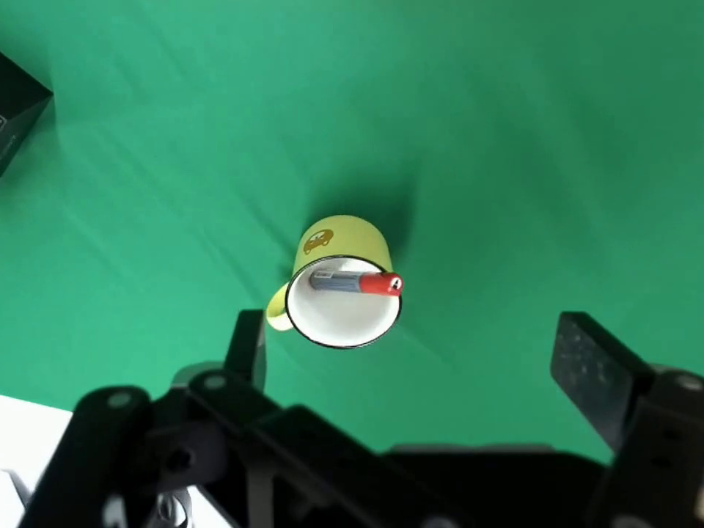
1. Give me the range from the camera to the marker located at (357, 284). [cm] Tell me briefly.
The range from the camera to the marker located at (357, 284) is 44 cm.
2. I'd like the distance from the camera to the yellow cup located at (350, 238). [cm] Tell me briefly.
From the viewpoint of this photo, the yellow cup located at (350, 238) is 45 cm away.
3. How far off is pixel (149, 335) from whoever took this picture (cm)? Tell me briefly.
From where the picture was taken, pixel (149, 335) is about 57 cm away.
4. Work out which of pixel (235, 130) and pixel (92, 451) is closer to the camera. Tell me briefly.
Comparing pixel (235, 130) and pixel (92, 451), the smaller distance from the camera belongs to pixel (92, 451).
